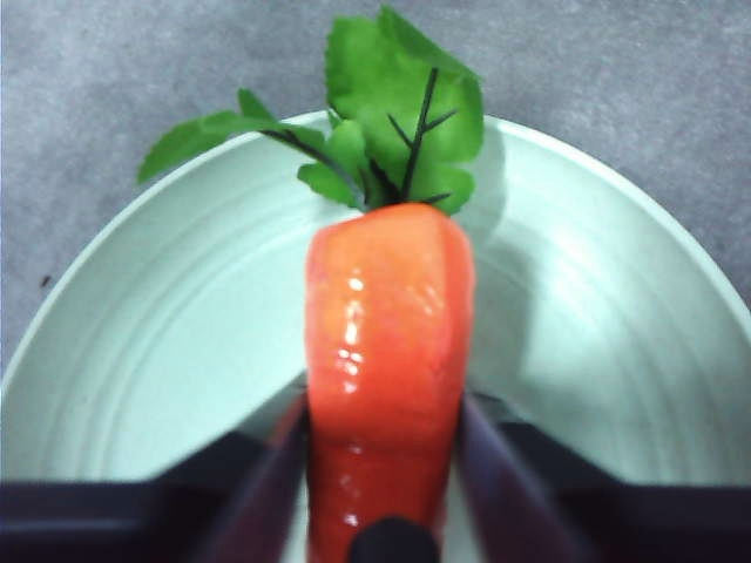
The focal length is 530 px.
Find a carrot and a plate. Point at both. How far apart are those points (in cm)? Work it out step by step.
Carrot: at (390, 275), depth ≈ 10.7 cm
Plate: at (614, 331), depth ≈ 14.0 cm
Gap in the image plane ≈ 6.1 cm
Depth gap = 14.0 − 10.7 = 3.3 cm
Distance = √(gap in the image plane² + depth gap²) = √(6.1² + 3.3²) = 6.9 cm
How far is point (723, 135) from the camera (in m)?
0.155
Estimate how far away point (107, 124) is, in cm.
21.7
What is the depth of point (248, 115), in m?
0.147
